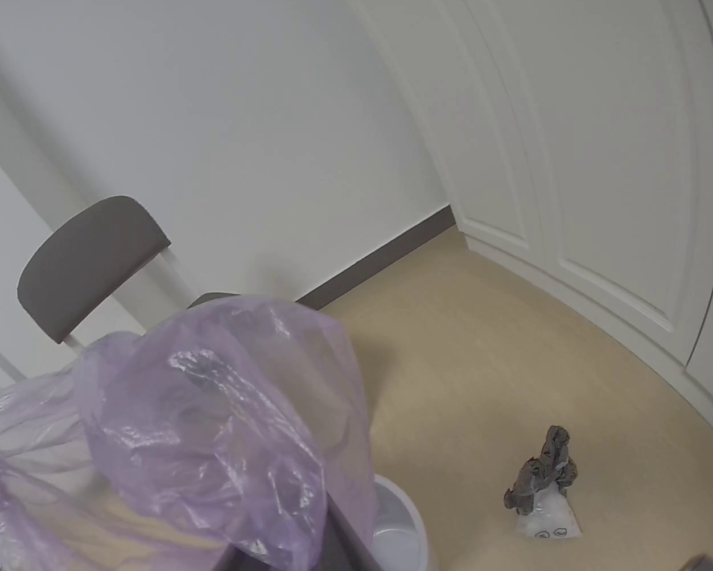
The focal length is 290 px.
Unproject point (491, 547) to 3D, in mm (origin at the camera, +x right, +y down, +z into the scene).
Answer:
(259, 424, 374)

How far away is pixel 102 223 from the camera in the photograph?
534 millimetres

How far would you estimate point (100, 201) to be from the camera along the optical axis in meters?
0.54

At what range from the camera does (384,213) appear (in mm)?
1177

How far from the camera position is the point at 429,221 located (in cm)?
124.9

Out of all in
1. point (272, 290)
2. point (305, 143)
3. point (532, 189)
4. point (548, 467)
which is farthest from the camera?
point (272, 290)

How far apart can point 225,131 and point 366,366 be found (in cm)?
88.8

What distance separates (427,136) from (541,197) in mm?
411

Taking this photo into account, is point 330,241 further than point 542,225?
Yes

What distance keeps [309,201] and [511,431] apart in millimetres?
935

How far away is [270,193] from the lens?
1.01 meters

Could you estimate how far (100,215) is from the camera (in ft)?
1.74

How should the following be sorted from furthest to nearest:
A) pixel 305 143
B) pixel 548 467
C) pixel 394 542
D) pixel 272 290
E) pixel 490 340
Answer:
pixel 272 290 > pixel 305 143 > pixel 490 340 > pixel 394 542 > pixel 548 467

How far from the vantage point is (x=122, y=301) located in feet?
2.36

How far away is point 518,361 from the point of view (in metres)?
0.66

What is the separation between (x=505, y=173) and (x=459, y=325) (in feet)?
1.35

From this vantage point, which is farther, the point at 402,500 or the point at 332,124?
the point at 332,124

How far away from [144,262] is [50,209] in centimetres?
42.8

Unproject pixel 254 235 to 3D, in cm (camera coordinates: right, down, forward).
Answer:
(-37.0, -19.0, 104.7)

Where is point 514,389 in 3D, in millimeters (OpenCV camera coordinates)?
(360, 216, 611)

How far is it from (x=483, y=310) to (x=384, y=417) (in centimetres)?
41.2

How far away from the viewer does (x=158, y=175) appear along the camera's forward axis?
0.85m
